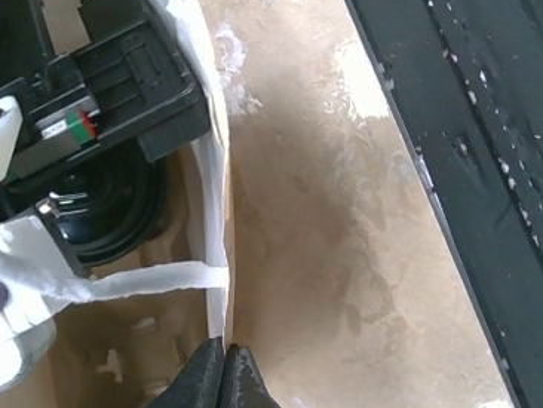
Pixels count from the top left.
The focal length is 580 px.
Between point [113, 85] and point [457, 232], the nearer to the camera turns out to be point [113, 85].
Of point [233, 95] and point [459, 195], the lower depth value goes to point [459, 195].
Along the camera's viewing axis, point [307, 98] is 36 centimeters out.
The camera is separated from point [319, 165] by 36 centimeters.
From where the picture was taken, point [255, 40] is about 38 centimeters away.
